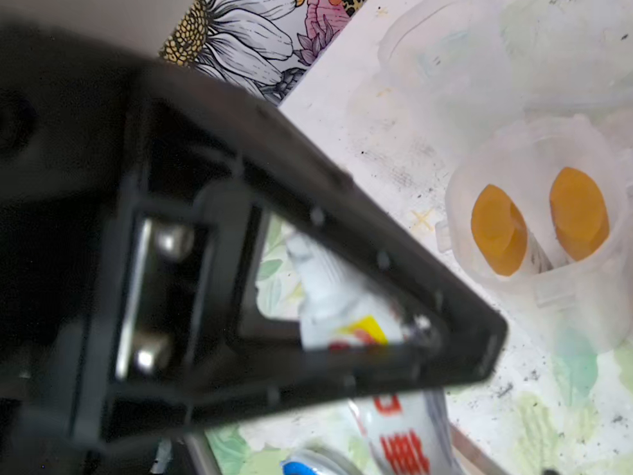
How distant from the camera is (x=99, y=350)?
9.4 cm

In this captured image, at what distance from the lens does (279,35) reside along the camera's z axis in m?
0.646

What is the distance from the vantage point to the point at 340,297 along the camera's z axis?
0.097 meters

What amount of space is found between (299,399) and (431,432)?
32 mm

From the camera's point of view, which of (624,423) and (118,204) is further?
(624,423)

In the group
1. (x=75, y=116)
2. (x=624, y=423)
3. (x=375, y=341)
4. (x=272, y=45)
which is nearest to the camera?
(x=75, y=116)

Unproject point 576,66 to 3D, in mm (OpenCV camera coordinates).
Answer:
(226, -139, 335)

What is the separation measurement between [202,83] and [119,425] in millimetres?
65

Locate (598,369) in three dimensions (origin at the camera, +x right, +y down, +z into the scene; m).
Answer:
(0.177, 0.078, 0.238)

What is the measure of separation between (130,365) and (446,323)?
0.063 m

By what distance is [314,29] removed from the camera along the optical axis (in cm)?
66.0

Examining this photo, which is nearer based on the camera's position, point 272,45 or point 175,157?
point 175,157

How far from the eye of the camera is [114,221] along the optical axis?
89mm

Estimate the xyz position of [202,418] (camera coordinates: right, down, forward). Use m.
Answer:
(-0.022, 0.036, 0.099)

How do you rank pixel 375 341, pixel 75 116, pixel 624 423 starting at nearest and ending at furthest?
pixel 75 116 → pixel 375 341 → pixel 624 423

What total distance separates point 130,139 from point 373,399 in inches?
2.65

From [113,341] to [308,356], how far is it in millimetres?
37

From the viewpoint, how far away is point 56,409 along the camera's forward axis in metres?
0.099

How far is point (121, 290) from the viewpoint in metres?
0.090

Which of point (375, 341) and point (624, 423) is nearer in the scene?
point (375, 341)

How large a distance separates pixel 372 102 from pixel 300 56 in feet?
0.742

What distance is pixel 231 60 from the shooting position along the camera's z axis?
63.7 cm

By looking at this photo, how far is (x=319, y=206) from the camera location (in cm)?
8.5
